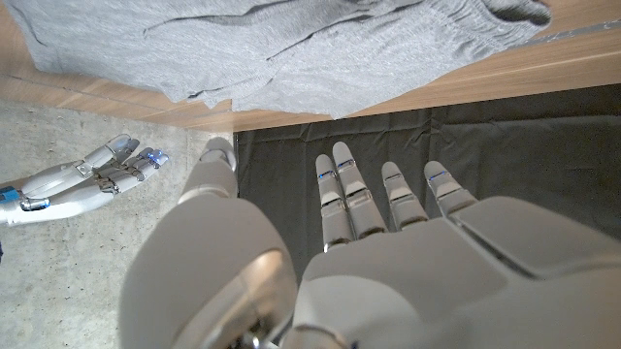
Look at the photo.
[request] Tell me the distance from the viewpoint to the spot at pixel 390,62.
[reply] 29.4 cm.
[request] Work out which of the spot at pixel 112,25 and the spot at pixel 63,95 is closer to the camera.
[reply] The spot at pixel 112,25 is closer to the camera.
[request] Tell me the distance between the camera and the spot at pixel 560,150.
[reply] Estimated at 44.8 cm.
[request] Estimate the camera's range to the cloth at pixel 290,48.
[reply] Close to 27.1 cm.
[request] quick check: the spot at pixel 539,18 or the spot at pixel 512,157 closer to cam?
[reply] The spot at pixel 539,18, by the look of it.
[request] Depth estimate for the spot at pixel 264,104, please.
[reply] It's roughly 50.3 cm from the lens.
[request] If you stretched a string from the cloth at pixel 290,48 straight to the spot at pixel 63,95, how long would it be?
[reply] Around 58.3 cm.
